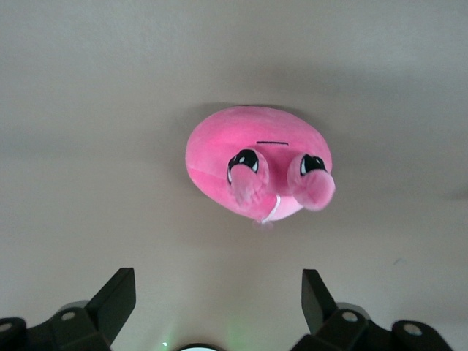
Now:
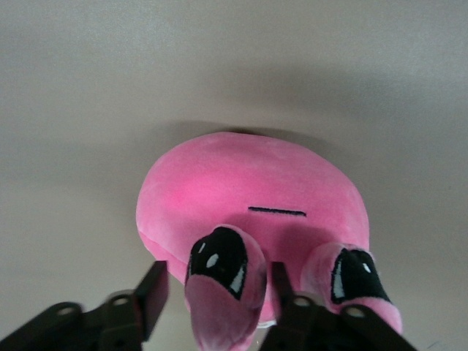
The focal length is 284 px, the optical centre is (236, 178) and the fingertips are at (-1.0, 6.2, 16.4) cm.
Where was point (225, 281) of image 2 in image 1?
[249, 166]
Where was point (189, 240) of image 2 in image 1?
[224, 166]
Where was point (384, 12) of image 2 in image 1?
[333, 24]
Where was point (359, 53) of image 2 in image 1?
[319, 51]
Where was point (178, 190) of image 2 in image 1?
[215, 137]
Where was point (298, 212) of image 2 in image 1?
[284, 142]
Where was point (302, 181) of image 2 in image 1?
[285, 127]
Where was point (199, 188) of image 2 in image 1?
[228, 134]
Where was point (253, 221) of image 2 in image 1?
[259, 151]
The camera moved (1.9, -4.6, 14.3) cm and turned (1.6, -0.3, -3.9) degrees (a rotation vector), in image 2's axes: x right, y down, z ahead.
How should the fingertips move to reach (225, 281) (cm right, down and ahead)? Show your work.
In image 1: (249, 166)
Lens distortion: small
Corrected for the turn = (249, 166) rotated by (-1.6, 0.3, 3.9) degrees = (251, 175)
Disparity in y = 175 - 281 = -106 px
Pixels from centre = 175 - 178 = -3 px
Depth = (focal length × move down - pixels from centre × move ahead) / disparity = (284 × (-4.6) - (-3) × 14.3) / (-106) = (-1306.4 - (-42.9)) / (-106) = -1263.5 / (-106) = 11.9 cm
Right of the camera = (x - centre x) × depth / focal length = (225 - 236) × 11.9 / 284 = -0.5 cm
Down from the camera = (y - centre y) × depth / focal length = (281 - 178) × 11.9 / 284 = 4.3 cm
Offset = (right, down, depth) - fingertips = (-0.5, 4.3, 11.9) - (-1.0, 6.2, 16.4) = (0.5, -1.9, -4.5) cm
Between the fingers? no
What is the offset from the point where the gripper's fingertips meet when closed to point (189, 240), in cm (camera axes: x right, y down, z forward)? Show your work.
In image 1: (224, 166)
Lens distortion: small
Corrected for the turn = (224, 166) rotated by (-1.6, 0.3, 3.9) degrees = (226, 173)
Disparity in y = 173 - 240 = -67 px
Pixels from centre = 173 - 178 = -5 px
Depth = (focal length × move down - pixels from centre × move ahead) / disparity = (284 × (-4.6) - (-5) × 14.3) / (-67) = (-1306.4 - (-71.5)) / (-67) = -1234.9 / (-67) = 18.4 cm
Right of the camera = (x - centre x) × depth / focal length = (189 - 236) × 18.4 / 284 = -3.0 cm
Down from the camera = (y - centre y) × depth / focal length = (240 - 178) × 18.4 / 284 = 4.0 cm
Offset = (right, down, depth) - fingertips = (-3.0, 4.0, 18.4) - (-1.0, 6.2, 16.4) = (-2.0, -2.2, 2.0) cm
Between the fingers? no
